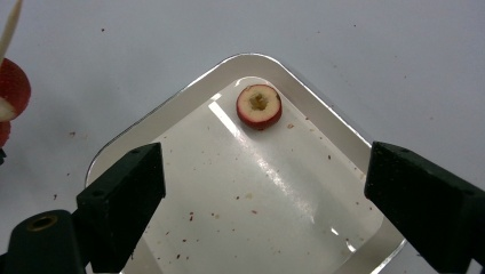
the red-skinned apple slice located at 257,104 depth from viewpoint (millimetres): 159
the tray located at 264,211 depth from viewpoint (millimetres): 149
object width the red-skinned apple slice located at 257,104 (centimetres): 2.8
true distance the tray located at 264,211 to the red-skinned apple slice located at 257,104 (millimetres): 67
